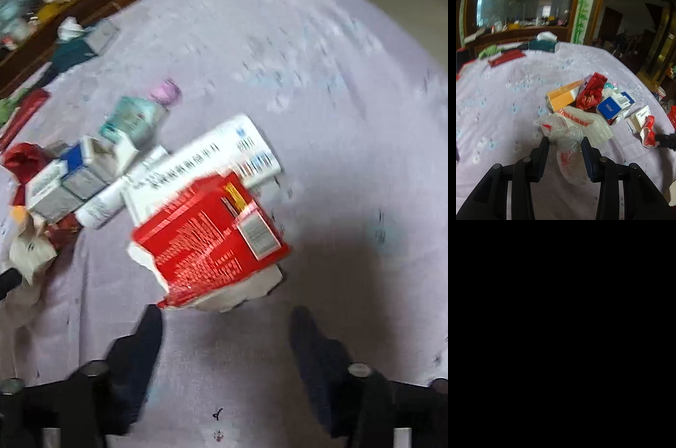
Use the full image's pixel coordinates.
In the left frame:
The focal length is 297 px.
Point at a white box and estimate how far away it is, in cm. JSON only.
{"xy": [211, 158], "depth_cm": 20.3}
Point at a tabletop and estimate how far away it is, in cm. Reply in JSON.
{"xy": [374, 71], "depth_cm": 20.4}
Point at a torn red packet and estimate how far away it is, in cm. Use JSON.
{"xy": [211, 235], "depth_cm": 19.1}
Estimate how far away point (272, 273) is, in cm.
17.7
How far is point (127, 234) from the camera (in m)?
0.241
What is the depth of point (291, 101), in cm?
22.9
